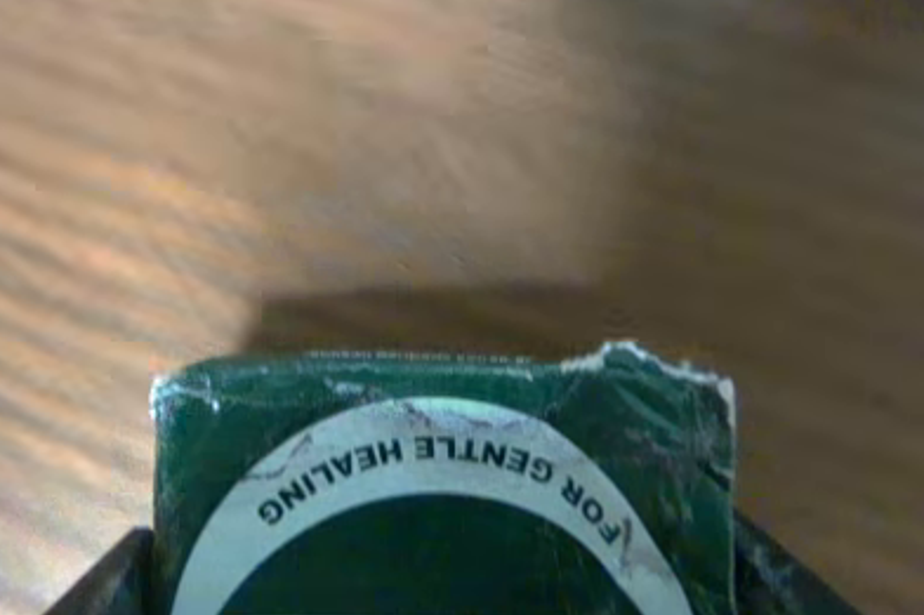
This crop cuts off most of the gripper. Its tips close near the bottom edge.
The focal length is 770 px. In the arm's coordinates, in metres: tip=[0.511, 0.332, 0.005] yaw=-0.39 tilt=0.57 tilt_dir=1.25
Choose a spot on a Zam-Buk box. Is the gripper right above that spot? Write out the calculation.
Zam-Buk box: pixel (449, 573)
Spot straight below the gripper: (404, 590)
Error right in the picture: about 0.005 m
Error up in the picture: about 0.008 m
Picture right, in the arm's axes = (cos(yaw), sin(yaw)) = (cos(-0.39), sin(-0.39)) = (0.925, -0.380)
Picture up, in the arm's axes = (-sin(yaw), cos(yaw)) = (0.380, 0.925)
Move = error right * picture right + error up * picture up = 0.005 * (0.925, -0.380) + 0.008 * (0.380, 0.925) = (0.008, 0.006) m
Target = tip + move = (0.511, 0.332) + (0.008, 0.006) = (0.519, 0.338) m
Length of the move = sqrt(0.008^2 + 0.006^2) = 0.010 m
Lined up (within 0.02 m)? 0.010 < 0.02, so yes
